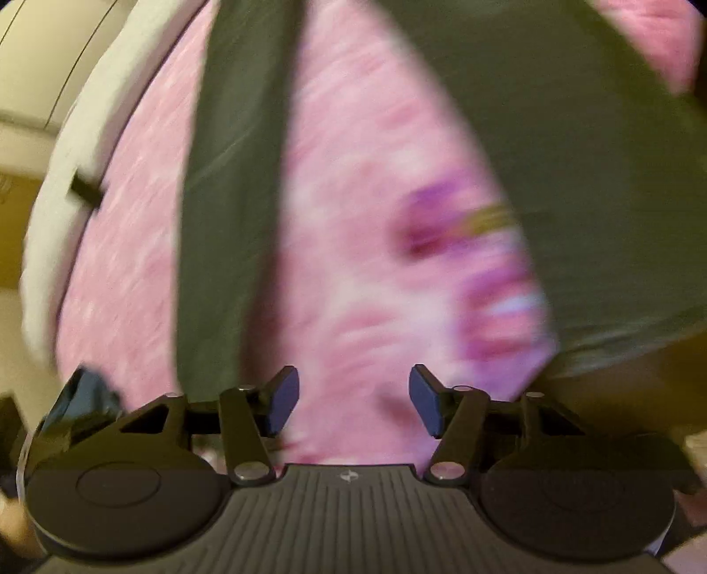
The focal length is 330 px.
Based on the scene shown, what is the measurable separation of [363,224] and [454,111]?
104 millimetres

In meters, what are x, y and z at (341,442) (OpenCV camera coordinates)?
(-0.004, 0.097, 0.219)

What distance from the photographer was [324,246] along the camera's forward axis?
23.4cm

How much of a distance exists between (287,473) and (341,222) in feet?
0.633

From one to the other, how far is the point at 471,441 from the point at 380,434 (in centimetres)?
15.0

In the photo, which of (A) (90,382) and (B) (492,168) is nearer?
(B) (492,168)

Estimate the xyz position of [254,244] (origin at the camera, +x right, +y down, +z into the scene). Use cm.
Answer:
(-7.9, -5.1, 27.0)

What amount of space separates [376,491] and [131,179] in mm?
654

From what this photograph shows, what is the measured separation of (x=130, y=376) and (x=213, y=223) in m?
0.298

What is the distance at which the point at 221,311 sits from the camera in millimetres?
281

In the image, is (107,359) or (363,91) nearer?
(363,91)

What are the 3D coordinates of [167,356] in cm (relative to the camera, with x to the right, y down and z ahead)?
(-21.3, 6.1, 34.4)

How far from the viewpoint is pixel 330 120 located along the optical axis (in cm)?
24.0

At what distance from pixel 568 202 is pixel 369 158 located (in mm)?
139

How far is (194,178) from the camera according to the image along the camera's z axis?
34.0 centimetres

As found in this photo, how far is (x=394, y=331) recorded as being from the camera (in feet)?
0.668

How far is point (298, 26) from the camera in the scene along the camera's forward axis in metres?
0.277

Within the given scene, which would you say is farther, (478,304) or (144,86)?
(144,86)

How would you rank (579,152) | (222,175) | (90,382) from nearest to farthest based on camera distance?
(579,152), (222,175), (90,382)

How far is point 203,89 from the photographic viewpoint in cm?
36.5

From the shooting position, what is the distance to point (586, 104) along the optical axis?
0.134 meters

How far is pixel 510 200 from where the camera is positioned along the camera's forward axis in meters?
0.168

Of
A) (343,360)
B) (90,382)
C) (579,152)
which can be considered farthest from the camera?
(90,382)
